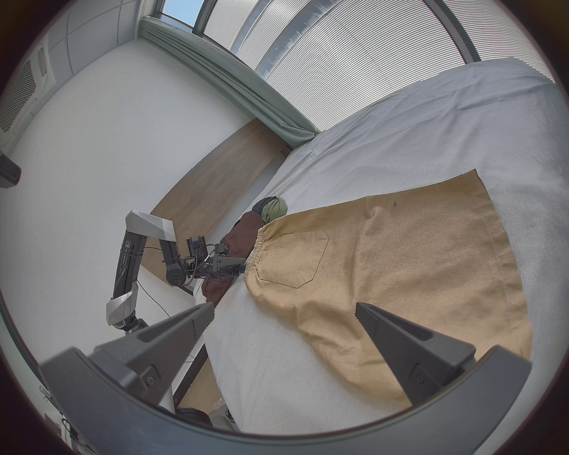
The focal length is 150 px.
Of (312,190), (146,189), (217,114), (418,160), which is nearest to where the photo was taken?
(418,160)

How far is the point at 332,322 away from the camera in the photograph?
16.5 cm

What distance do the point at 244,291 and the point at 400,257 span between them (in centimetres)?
37.3

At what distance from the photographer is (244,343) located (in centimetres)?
26.1

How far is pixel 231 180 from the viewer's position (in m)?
1.076

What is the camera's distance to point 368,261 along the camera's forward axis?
189 mm

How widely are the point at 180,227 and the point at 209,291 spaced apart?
549mm

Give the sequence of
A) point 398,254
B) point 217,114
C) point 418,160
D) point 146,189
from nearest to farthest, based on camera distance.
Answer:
1. point 398,254
2. point 418,160
3. point 146,189
4. point 217,114

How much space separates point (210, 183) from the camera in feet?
3.266

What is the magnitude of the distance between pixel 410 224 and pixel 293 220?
0.781 ft

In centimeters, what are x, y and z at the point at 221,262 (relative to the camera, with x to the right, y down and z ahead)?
(-17.1, 9.2, 40.1)

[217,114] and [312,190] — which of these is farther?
[217,114]

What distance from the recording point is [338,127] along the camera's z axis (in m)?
0.858

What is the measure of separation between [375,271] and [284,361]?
0.182 metres

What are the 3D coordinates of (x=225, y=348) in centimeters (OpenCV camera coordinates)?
(-13.5, 27.8, 28.9)

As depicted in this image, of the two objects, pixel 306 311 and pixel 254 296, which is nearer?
pixel 306 311

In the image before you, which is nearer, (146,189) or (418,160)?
(418,160)

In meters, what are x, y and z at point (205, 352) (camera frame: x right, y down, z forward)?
(-0.622, 0.986, 0.937)

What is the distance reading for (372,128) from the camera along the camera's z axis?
1.555ft

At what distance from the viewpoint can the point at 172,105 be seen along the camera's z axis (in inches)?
33.86

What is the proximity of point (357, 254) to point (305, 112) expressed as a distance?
1333mm

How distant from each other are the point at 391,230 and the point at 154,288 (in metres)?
1.174

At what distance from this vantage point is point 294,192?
2.002ft
